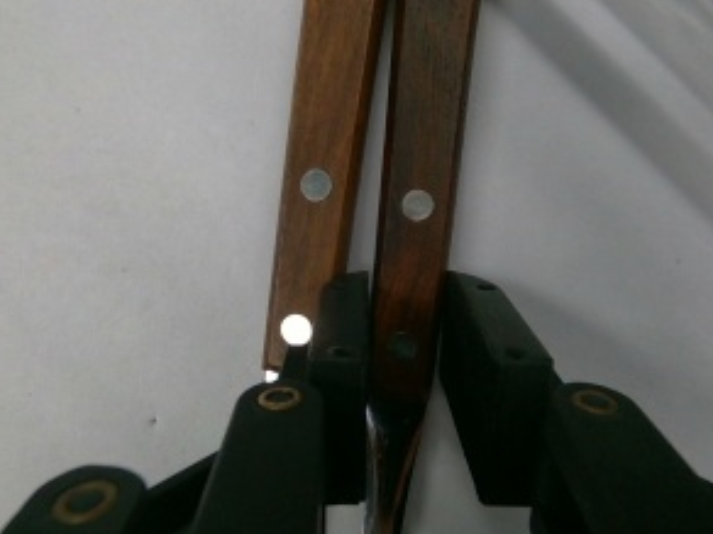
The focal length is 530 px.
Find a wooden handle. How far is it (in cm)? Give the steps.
Location: (338, 57)
Endpoints: (284, 171), (356, 180)
Span in the image = sqrt((356 - 284)^2 + (180 - 171)^2) = 73 px
Actual span: about 1.2 cm
Depth = focal length * actual span / span in the image = 530 * 1.2 / 73 = 8.7 cm
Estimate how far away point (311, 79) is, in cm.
8.6
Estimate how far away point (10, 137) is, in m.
0.11
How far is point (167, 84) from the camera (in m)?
0.11
